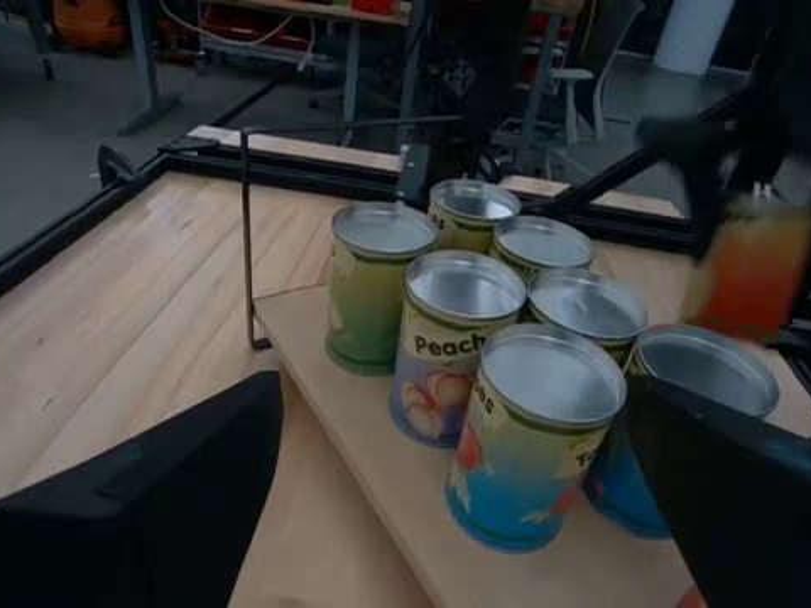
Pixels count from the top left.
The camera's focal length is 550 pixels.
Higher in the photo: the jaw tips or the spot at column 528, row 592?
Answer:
The jaw tips are higher in the photo.
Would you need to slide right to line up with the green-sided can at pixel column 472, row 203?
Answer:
Yes.
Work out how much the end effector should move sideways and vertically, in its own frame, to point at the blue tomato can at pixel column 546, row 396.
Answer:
To center the blue tomato can at pixel column 546, row 396 on the tool axis, the gripper moves 0.047 m to the right and 0.064 m down.
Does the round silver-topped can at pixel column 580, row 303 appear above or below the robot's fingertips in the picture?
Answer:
The round silver-topped can at pixel column 580, row 303 appears above the robot's fingertips in the picture.
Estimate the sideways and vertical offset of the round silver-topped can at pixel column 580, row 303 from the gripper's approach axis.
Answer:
To center the round silver-topped can at pixel column 580, row 303 on the tool axis, the gripper moves 0.081 m to the right and 0.047 m down.
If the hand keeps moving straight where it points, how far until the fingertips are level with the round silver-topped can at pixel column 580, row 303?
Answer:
I'd say 0.195 m.
